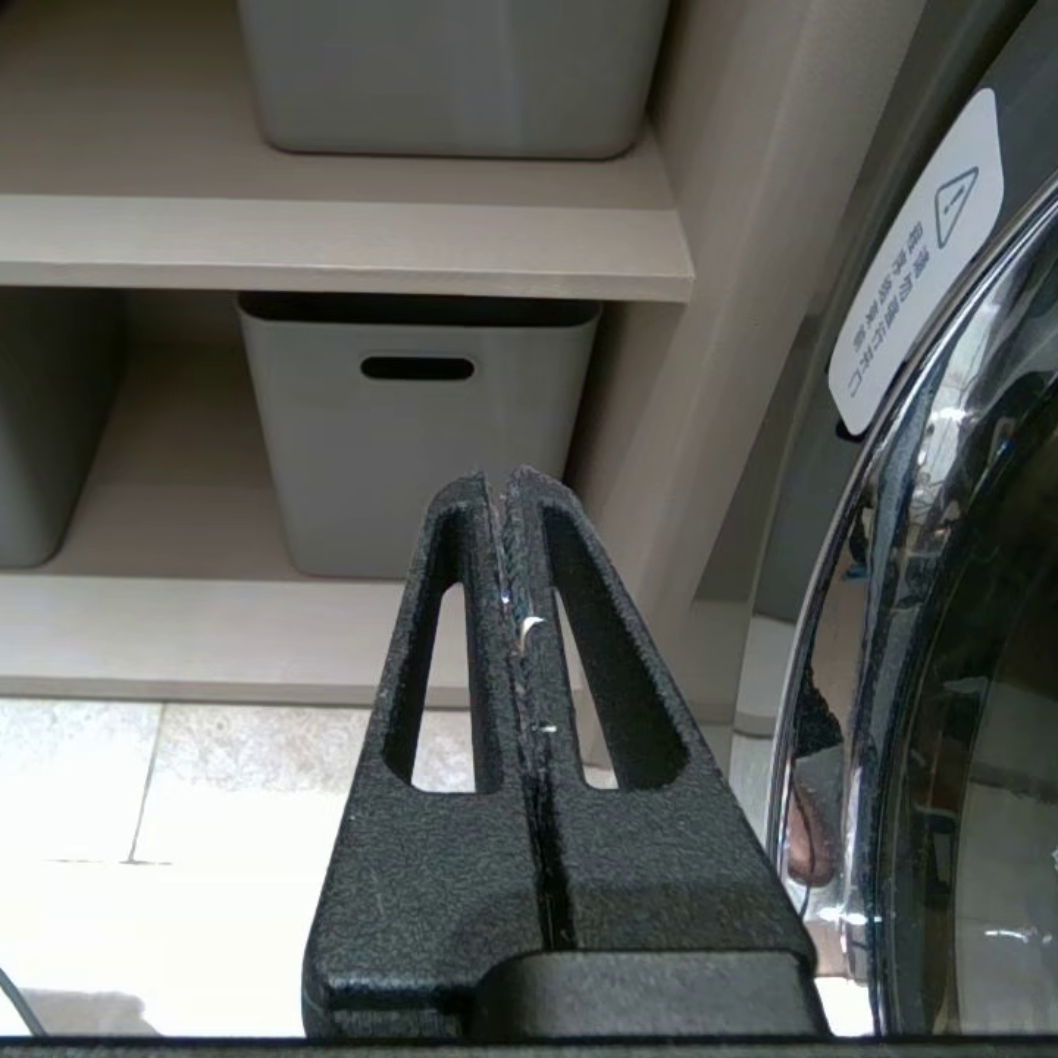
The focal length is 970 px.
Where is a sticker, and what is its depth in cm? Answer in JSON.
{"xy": [936, 237], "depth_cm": 26.3}
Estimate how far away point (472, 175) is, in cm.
56.3
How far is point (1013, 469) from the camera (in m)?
0.24
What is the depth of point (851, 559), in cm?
30.5
